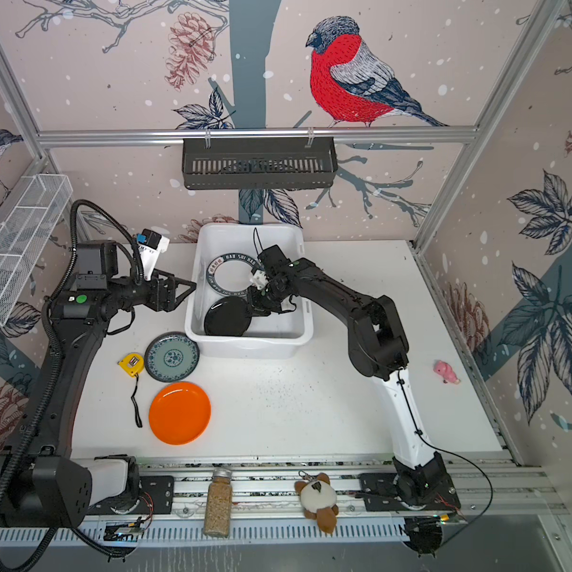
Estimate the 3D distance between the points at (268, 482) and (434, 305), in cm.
72.9
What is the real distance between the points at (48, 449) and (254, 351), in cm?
57.2
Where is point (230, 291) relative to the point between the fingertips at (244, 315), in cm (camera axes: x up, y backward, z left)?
6.4, -6.7, 4.3
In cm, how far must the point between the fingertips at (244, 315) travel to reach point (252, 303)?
11.3
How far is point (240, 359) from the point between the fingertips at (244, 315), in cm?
12.6
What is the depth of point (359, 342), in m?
0.603
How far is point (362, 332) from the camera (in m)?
0.600
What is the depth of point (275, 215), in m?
1.199
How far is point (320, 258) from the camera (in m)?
1.203
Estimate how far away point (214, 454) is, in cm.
81.4
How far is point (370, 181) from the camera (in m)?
1.095
